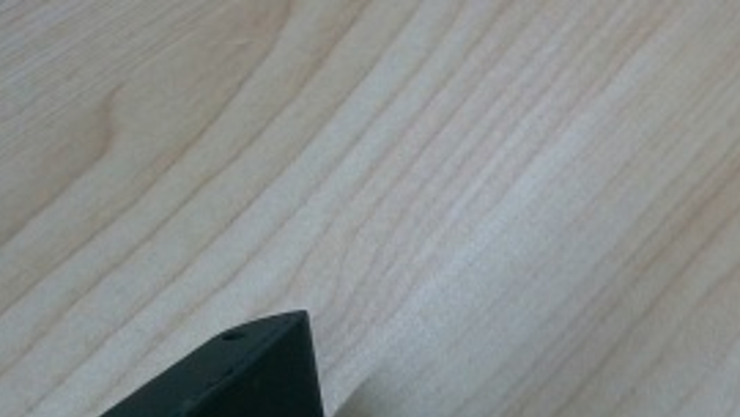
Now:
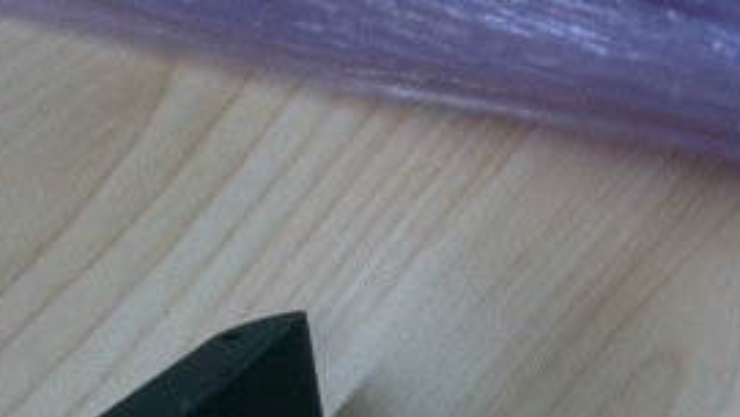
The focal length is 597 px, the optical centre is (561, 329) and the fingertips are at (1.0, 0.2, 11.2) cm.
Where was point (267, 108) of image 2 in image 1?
[386, 30]
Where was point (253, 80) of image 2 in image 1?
[371, 5]
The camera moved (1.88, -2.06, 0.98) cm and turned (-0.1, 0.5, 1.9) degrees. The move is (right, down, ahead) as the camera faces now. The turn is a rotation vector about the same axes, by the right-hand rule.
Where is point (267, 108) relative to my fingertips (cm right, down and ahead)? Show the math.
Match in image 1: (386, 30)
Lens distortion: small
Without the rotation = (386, 30) rotated by (0.1, -0.5, -1.9) degrees = (370, 34)
Disparity in x = 370 − 267 = 103 px
Pixels from centre = 370 − 561 = -191 px
Depth = (focal length × move right − pixels from centre × move ahead) ÷ disparity = (597 × 1.88 − (-191) × 0.98) ÷ 103 = (1122.36 − (-187.18)) ÷ 103 = 1309.54 ÷ 103 = 12.7 cm
Right of the camera = (x − centre x) × depth ÷ focal length = (267 − 561) × 12.7 ÷ 597 = -6.3 cm
Down from the camera = (y − centre y) × depth ÷ focal length = (108 − 329) × 12.7 ÷ 597 = -4.7 cm
Offset = (right, down, depth) − fingertips = (-6.3, -4.7, 12.7) − (1.0, 0.2, 11.2) = (-7.3, -4.9, 1.5) cm
Would the fingertips close on that exact spot? no
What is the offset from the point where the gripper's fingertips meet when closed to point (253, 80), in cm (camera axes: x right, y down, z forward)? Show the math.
Match in image 1: (371, 5)
Lens distortion: small
Without the rotation = (371, 5) rotated by (0.1, -0.5, -1.9) degrees = (354, 9)
Disparity in x = 354 − 253 = 101 px
Pixels from centre = 354 − 561 = -207 px
Depth = (focal length × move right − pixels from centre × move ahead) ÷ disparity = (597 × 1.88 − (-207) × 0.98) ÷ 101 = (1122.36 − (-202.86)) ÷ 101 = 1325.22 ÷ 101 = 13.1 cm
Right of the camera = (x − centre x) × depth ÷ focal length = (253 − 561) × 13.1 ÷ 597 = -6.8 cm
Down from the camera = (y − centre y) × depth ÷ focal length = (80 − 329) × 13.1 ÷ 597 = -5.5 cm
Offset = (right, down, depth) − fingertips = (-6.8, -5.5, 13.1) − (1.0, 0.2, 11.2) = (-7.8, -5.7, 1.9) cm
Would the fingertips close on that exact spot? no
